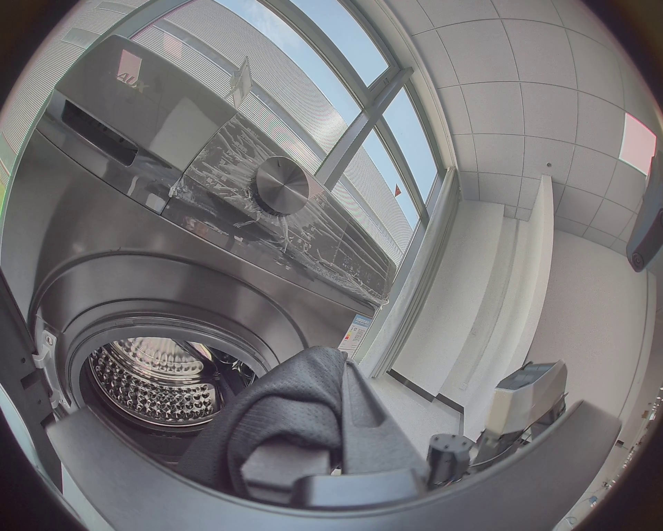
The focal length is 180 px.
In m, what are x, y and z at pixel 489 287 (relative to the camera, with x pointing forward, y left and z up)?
(1.793, -2.004, -0.286)

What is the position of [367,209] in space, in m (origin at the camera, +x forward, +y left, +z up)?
(1.423, -0.301, 0.457)

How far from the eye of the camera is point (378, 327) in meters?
1.93

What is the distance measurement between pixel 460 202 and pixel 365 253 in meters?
2.95

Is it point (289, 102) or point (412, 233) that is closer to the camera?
point (289, 102)

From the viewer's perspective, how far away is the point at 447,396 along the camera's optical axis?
5.491ft

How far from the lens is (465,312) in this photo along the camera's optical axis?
1.85 m

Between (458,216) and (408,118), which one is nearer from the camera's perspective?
(408,118)

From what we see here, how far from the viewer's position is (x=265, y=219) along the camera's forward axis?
0.553 feet

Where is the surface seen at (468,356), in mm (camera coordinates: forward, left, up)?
(1697, -1669, -1113)

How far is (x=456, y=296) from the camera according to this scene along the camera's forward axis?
198.3cm

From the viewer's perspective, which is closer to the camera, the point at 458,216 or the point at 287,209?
the point at 287,209

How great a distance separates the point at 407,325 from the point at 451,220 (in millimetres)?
1555

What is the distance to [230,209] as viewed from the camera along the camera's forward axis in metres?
0.15

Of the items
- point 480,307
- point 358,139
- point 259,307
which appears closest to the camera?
point 259,307

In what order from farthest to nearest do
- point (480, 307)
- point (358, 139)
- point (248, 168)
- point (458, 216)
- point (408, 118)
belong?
point (458, 216) → point (480, 307) → point (408, 118) → point (358, 139) → point (248, 168)

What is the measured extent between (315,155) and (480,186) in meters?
2.35

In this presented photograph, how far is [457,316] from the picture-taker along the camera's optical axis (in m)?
1.89

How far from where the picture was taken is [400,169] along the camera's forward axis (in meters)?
1.48

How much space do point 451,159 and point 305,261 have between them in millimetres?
2636

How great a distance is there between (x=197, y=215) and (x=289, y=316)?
6.33 inches

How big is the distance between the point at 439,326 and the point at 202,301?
2.47m

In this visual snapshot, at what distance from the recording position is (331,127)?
1.04 m
